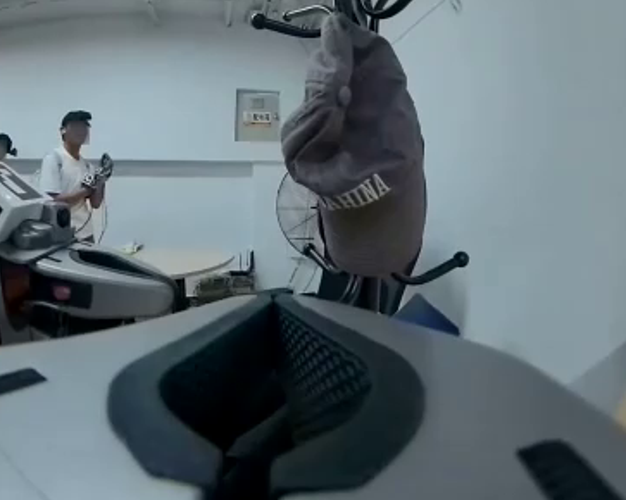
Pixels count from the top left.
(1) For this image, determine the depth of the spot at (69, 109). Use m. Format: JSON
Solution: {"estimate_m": 1.6}
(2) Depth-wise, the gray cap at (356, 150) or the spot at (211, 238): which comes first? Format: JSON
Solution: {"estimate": "gray cap at (356, 150)"}
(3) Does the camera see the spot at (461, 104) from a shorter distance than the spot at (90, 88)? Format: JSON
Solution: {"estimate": true}
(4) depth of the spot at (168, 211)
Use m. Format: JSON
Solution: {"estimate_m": 2.3}
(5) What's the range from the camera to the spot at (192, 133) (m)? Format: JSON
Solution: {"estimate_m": 2.1}
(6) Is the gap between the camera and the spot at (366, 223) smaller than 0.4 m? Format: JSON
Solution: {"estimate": true}
